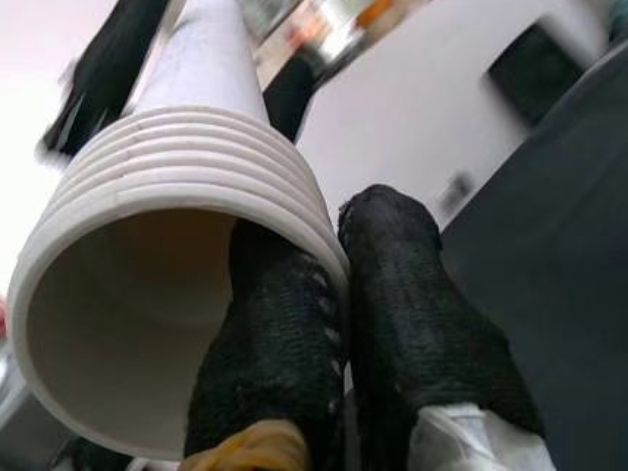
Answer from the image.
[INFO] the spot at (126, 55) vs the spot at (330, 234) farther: the spot at (126, 55)
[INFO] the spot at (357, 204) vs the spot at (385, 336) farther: the spot at (357, 204)
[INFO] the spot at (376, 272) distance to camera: 73 mm
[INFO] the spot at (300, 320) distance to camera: 64 mm
